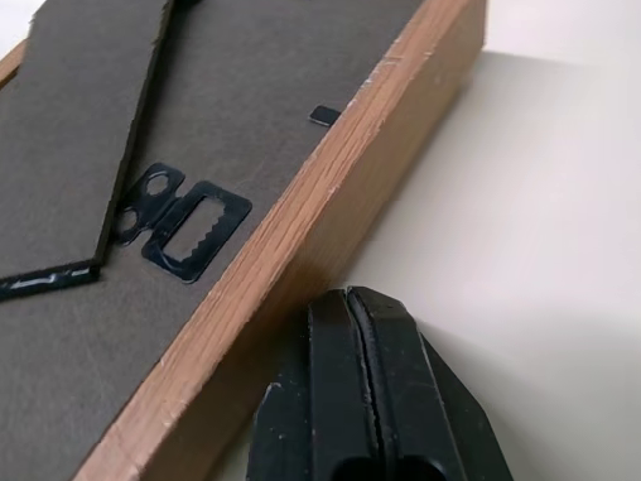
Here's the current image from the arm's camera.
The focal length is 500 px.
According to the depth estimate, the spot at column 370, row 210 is 4 inches from the camera.
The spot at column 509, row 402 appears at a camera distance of 3 inches.
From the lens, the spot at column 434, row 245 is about 4 inches away.
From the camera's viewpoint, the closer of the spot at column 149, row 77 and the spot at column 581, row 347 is the spot at column 581, row 347.
